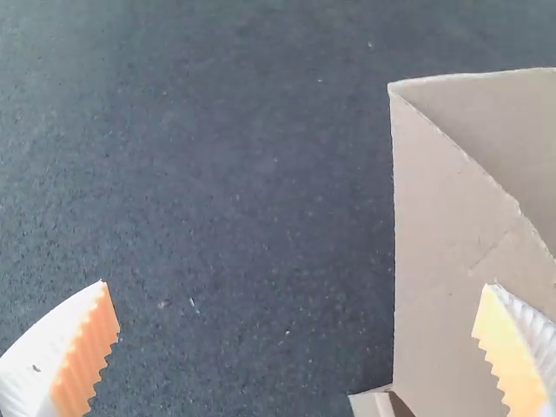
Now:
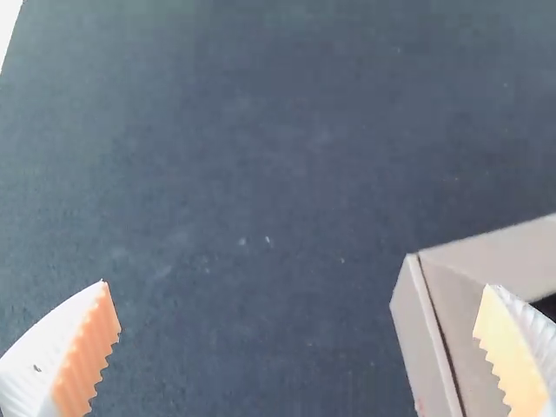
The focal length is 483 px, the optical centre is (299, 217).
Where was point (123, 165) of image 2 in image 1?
[27, 192]
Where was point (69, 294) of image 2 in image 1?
out of view
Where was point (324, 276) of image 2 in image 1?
[263, 353]
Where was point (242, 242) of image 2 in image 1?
[162, 305]
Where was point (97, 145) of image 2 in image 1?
[1, 164]
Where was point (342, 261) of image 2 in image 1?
[286, 333]
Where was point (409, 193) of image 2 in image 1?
[376, 239]
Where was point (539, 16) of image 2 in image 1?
out of view
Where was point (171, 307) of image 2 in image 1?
hidden
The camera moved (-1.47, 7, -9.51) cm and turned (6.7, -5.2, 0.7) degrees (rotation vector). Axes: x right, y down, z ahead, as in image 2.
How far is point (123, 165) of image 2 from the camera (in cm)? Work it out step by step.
Same point in image 1: (27, 192)
Lens distortion: too large to triangulate
Estimated depth ≈ 42.6 cm
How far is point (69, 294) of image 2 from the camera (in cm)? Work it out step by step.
Same point in image 1: out of view, so can't triangulate
Estimated depth ≈ 36.6 cm
